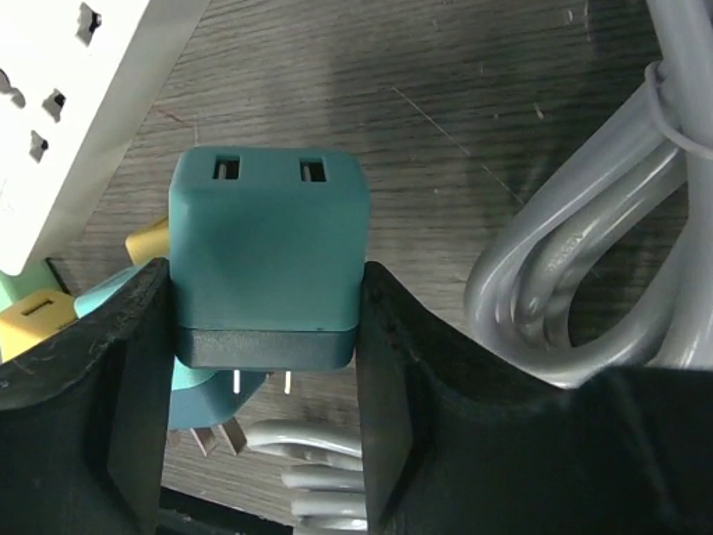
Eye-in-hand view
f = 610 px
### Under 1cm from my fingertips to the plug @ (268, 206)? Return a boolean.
False

